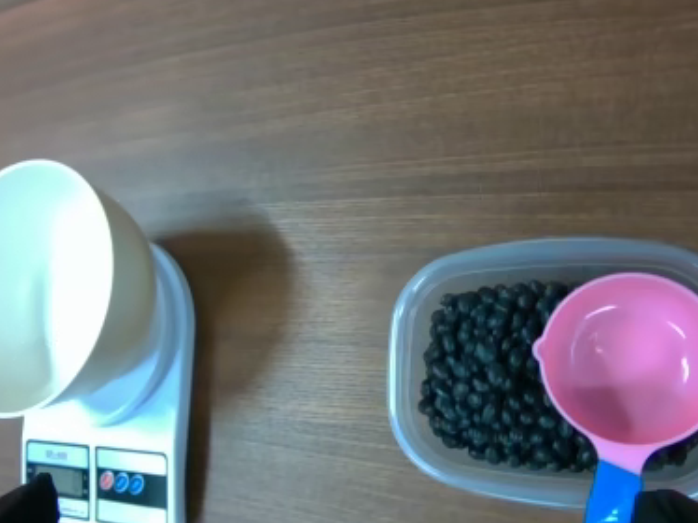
Because of the bowl at pixel 572,260, which side of the frame is the risky lane, right or left?
a. left
b. right

b. right

Suppose the right side of the image were blacked out. Would the part of the white scale at pixel 107,439 be hidden?
a. no
b. yes

a. no

Which way should the camera pan to bring the white scale at pixel 107,439 to the centre of the view, right or left?
a. right
b. left

b. left

